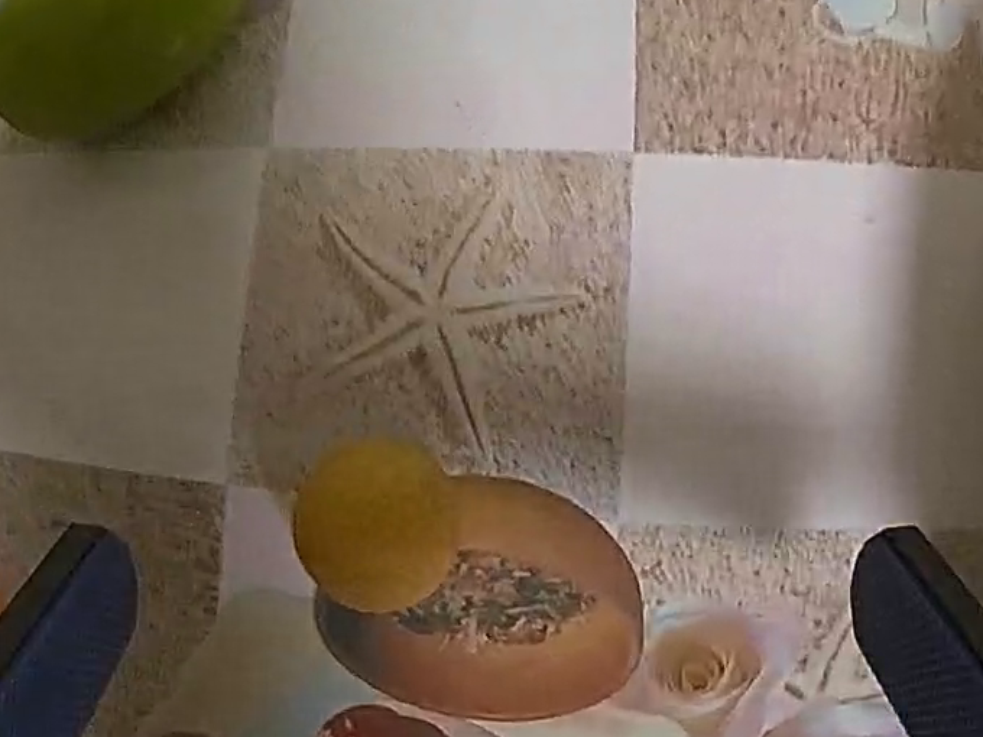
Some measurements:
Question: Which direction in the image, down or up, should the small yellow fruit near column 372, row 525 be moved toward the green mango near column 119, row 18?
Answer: Up.

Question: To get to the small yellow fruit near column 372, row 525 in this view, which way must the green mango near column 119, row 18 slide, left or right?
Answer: Right.

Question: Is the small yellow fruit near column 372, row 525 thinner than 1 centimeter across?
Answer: No.

